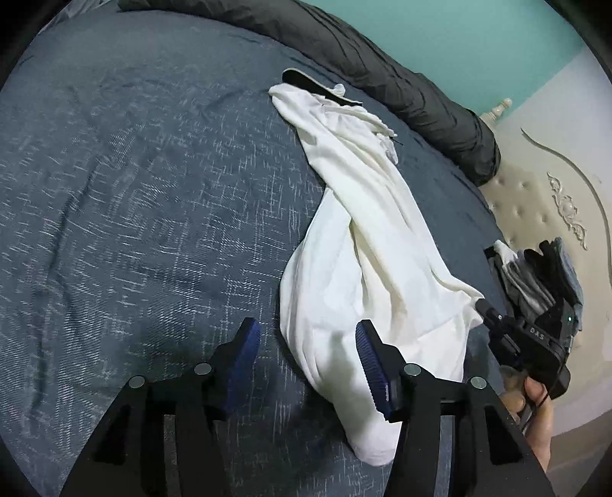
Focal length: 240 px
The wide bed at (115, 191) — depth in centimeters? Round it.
~12 centimeters
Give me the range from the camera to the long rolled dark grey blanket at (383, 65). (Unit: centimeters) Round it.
~63 centimeters
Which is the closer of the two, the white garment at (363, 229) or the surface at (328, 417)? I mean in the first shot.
The surface at (328, 417)
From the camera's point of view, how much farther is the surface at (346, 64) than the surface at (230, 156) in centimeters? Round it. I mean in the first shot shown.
~40 centimeters
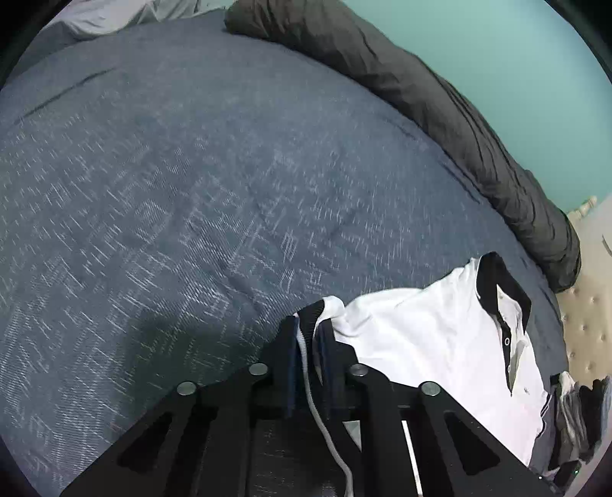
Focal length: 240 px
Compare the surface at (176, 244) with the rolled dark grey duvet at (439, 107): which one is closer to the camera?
The surface at (176, 244)
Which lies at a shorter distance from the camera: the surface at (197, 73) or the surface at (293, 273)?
The surface at (293, 273)
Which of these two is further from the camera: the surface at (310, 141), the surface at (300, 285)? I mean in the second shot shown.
The surface at (310, 141)
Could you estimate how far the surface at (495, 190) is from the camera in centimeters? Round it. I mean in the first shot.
~89 centimeters
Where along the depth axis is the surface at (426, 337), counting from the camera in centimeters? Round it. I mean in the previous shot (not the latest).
~20 centimeters
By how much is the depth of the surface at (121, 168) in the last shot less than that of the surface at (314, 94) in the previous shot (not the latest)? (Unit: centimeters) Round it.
19 centimeters
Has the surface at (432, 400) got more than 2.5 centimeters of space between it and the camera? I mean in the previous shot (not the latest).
Yep
